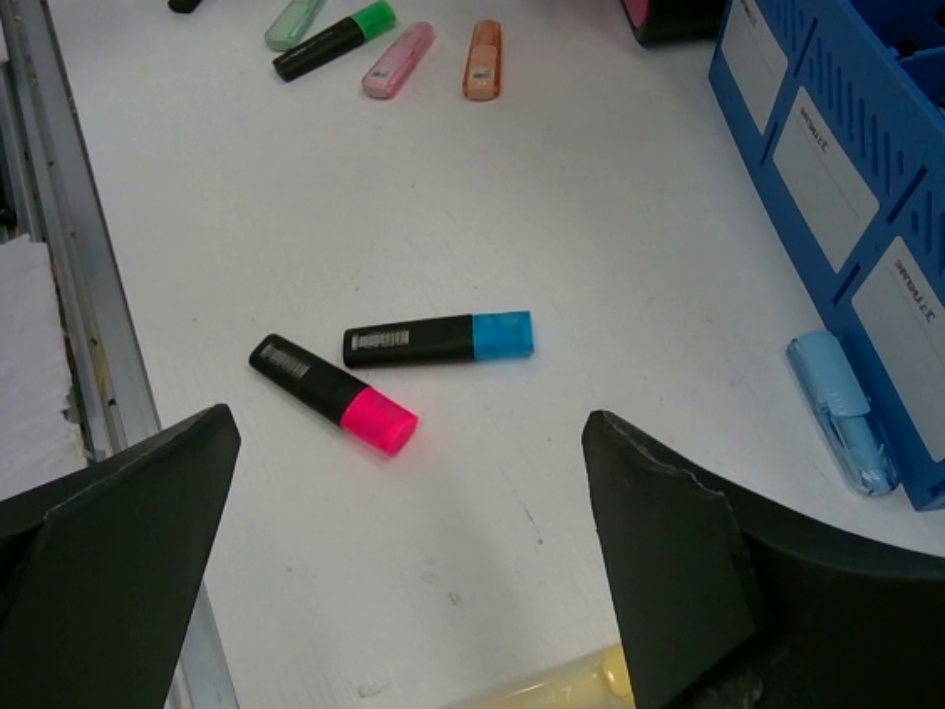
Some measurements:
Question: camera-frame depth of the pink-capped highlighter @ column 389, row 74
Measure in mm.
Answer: approx. 485 millimeters

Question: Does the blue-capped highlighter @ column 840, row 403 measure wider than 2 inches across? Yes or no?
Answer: no

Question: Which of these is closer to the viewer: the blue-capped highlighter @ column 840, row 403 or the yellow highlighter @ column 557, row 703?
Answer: the yellow highlighter

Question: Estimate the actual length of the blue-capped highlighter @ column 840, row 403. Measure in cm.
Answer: approx. 9 centimeters

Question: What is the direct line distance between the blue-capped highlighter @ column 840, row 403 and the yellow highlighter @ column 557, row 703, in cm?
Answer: approx. 19 centimeters

